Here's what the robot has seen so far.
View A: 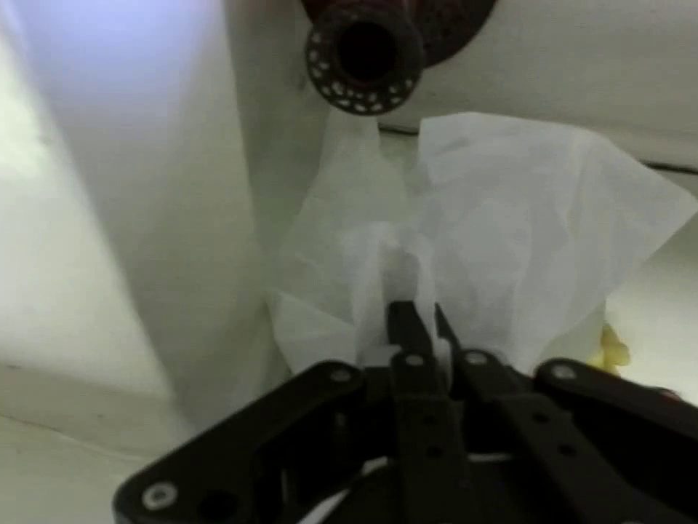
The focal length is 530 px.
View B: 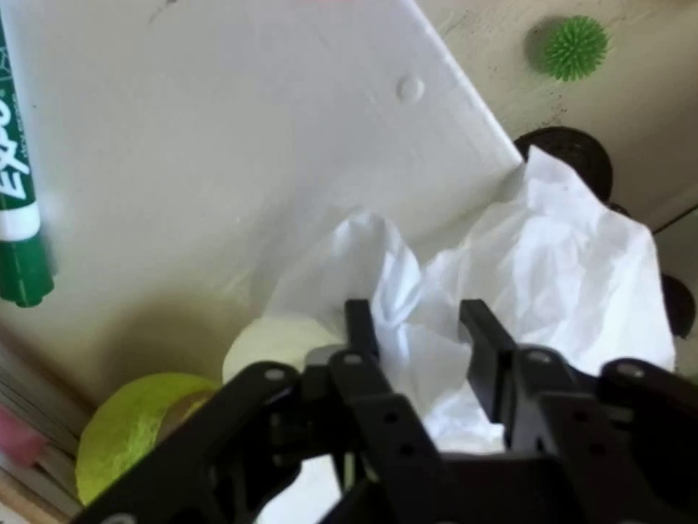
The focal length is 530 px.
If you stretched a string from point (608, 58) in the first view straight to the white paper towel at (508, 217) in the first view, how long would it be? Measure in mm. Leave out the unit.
147
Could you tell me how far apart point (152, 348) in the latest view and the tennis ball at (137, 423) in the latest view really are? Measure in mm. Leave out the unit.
48
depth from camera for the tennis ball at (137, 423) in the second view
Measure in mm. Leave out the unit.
176
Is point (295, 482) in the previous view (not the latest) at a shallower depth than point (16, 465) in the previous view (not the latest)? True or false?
true
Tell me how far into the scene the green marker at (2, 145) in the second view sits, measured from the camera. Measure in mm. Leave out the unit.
164
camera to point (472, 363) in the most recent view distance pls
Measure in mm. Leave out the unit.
159
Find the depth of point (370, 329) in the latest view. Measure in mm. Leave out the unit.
145
